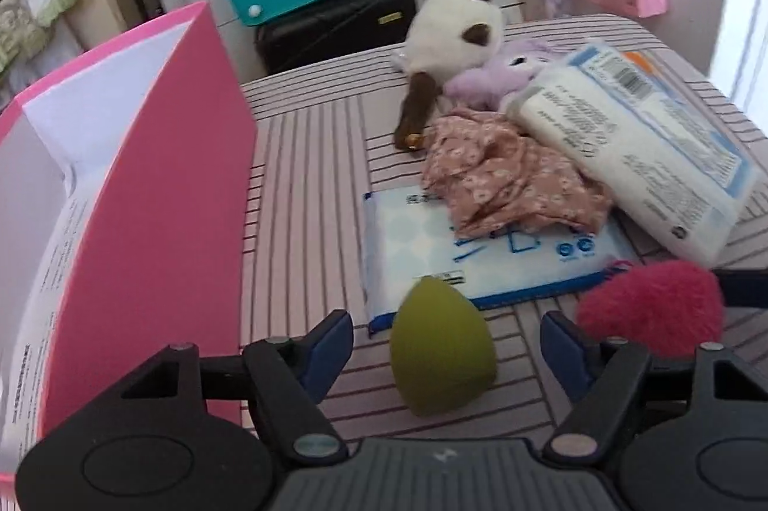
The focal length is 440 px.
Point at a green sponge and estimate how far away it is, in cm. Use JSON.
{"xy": [443, 348], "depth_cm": 15.3}
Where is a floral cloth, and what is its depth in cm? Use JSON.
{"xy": [499, 172], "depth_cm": 19.2}
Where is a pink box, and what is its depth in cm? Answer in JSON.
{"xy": [147, 183], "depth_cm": 13.9}
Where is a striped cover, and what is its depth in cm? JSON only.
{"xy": [299, 183], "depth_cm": 26.5}
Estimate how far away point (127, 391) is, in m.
0.065
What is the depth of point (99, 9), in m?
0.789
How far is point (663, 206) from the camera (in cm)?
18.9
